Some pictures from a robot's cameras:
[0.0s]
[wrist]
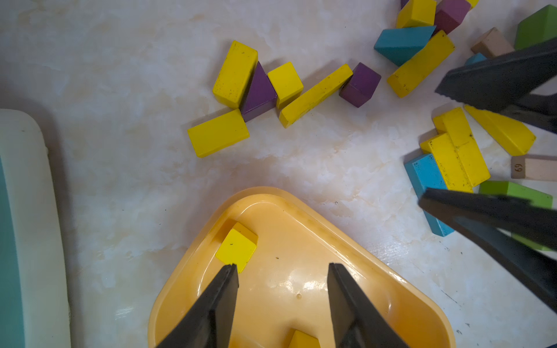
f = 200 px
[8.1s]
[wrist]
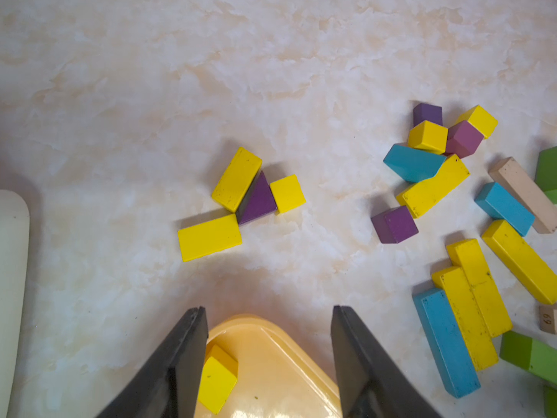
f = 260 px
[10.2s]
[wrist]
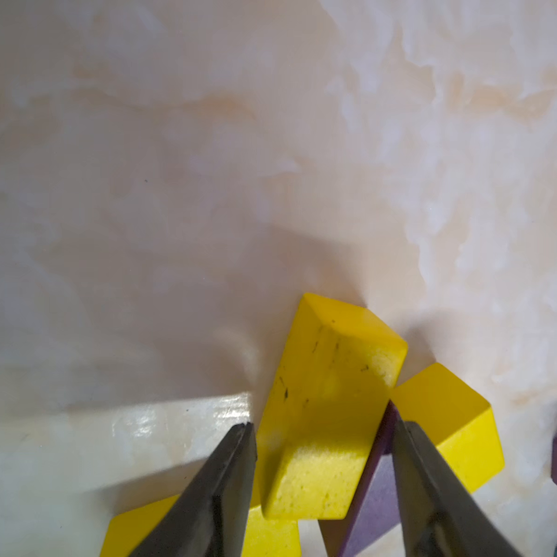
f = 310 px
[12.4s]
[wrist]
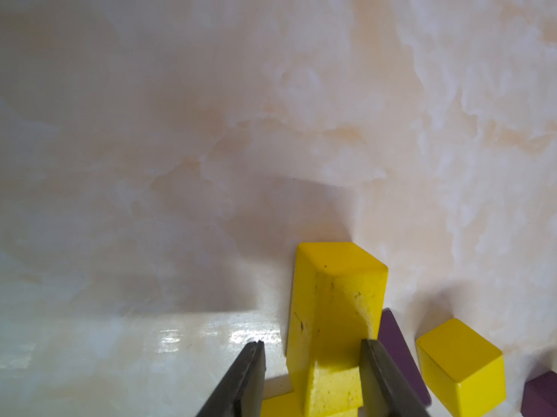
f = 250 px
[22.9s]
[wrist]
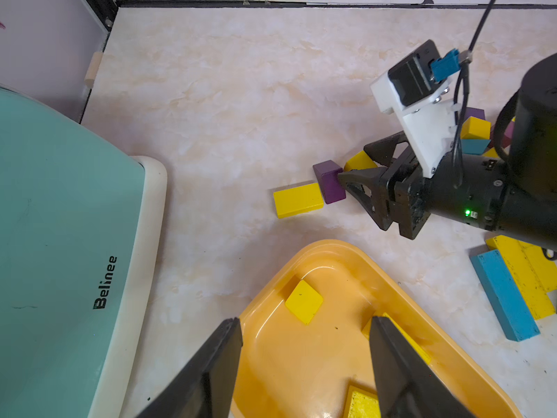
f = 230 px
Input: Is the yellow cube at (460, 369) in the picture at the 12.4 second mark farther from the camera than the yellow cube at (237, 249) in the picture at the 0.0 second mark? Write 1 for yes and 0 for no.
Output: 0
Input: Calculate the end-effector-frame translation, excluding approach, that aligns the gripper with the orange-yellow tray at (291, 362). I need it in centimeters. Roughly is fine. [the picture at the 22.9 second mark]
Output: left 1 cm, down 16 cm
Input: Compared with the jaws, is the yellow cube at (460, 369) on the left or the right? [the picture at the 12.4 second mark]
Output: right
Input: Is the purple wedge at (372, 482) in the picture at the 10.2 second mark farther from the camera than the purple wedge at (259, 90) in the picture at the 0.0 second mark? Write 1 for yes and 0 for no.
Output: 0
